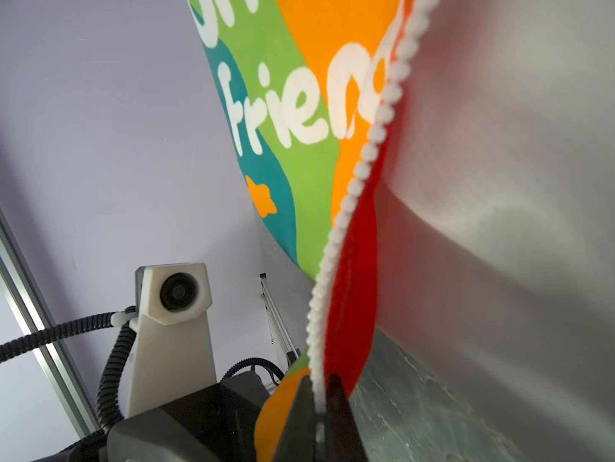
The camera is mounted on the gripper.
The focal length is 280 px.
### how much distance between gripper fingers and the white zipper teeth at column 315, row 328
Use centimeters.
Roughly 2.7 centimeters.

